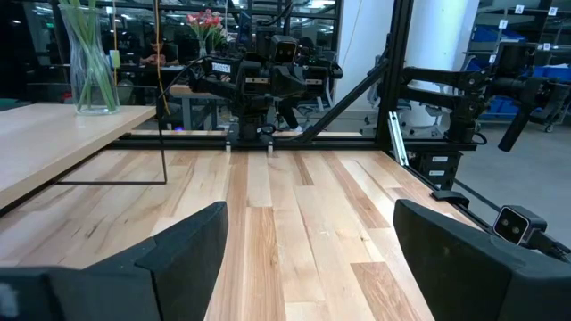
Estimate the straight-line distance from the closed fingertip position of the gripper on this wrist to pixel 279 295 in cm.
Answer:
24.5

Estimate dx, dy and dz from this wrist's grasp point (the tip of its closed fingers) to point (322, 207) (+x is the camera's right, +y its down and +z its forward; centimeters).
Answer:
(5.1, 5.8, 39.6)

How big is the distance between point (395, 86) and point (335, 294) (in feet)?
1.999

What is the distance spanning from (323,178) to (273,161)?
14.2cm

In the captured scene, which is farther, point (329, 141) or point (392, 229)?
point (329, 141)

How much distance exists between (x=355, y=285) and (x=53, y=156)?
34.4cm

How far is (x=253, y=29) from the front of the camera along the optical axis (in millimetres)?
626

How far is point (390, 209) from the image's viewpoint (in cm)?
50.5

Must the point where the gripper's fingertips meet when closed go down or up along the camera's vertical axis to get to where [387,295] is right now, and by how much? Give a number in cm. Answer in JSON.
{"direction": "down", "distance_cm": 13.0}

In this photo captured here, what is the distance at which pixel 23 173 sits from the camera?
0.779ft

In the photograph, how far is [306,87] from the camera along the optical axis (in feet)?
1.801

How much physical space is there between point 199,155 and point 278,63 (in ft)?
0.991

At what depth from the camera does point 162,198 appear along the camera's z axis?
0.510m

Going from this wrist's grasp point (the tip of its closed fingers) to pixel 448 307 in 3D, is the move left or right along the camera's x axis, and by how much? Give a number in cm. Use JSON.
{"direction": "right", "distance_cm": 3.3}

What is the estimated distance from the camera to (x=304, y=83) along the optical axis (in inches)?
21.76

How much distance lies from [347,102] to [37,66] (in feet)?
13.513

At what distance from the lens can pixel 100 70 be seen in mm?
423

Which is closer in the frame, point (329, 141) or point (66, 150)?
point (66, 150)

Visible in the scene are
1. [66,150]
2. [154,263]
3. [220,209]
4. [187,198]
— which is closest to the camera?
[154,263]

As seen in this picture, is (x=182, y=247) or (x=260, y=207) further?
(x=260, y=207)

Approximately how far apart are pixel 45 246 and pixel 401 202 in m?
0.456

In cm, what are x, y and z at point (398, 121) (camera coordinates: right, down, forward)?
(30.7, -11.5, 79.8)

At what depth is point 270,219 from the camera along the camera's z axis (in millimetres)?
461

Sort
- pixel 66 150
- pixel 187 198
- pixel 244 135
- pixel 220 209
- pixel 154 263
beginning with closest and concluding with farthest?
pixel 154 263
pixel 220 209
pixel 66 150
pixel 187 198
pixel 244 135

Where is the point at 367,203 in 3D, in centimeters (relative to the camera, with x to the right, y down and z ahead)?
(14.5, 7.4, 52.6)

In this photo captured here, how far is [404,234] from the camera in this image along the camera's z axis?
0.322ft

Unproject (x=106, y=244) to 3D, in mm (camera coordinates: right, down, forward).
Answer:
(-241, 109, 382)
